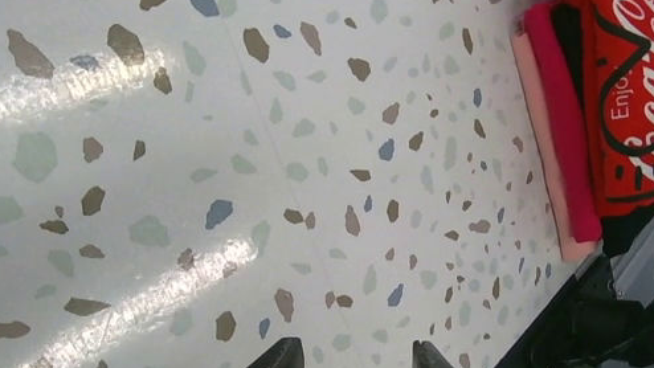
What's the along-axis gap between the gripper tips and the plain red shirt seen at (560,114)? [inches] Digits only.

13.1

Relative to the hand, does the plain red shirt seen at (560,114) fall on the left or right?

right

